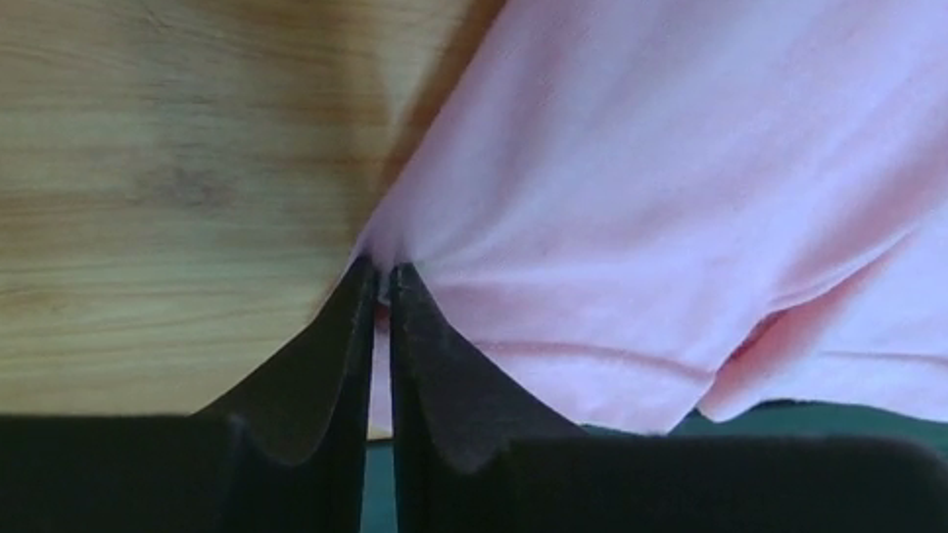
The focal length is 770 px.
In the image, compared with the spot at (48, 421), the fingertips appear higher.
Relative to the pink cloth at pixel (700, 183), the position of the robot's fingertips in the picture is lower.
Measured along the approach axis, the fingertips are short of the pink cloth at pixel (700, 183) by 0.6 cm.
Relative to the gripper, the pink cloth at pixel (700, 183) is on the right.
